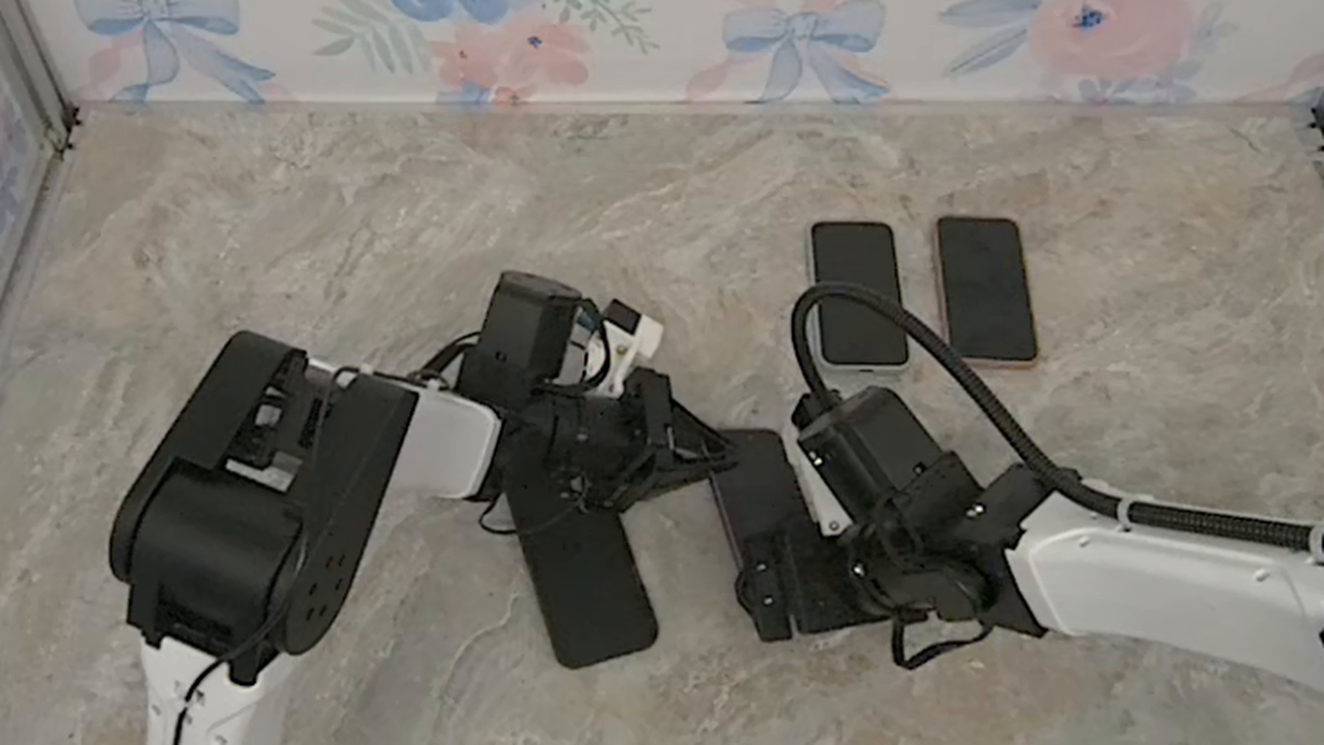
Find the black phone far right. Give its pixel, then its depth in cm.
(987, 316), 108.6 cm
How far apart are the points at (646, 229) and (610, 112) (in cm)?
13.9
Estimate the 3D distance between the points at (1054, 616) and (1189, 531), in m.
0.090
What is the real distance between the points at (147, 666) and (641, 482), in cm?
40.6
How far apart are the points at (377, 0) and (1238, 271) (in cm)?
76.6
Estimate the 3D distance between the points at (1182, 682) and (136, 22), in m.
0.988
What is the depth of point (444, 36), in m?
1.207
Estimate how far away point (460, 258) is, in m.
1.132
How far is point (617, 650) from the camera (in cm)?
91.8
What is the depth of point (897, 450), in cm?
74.0
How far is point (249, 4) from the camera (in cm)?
118.3
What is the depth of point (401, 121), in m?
1.233
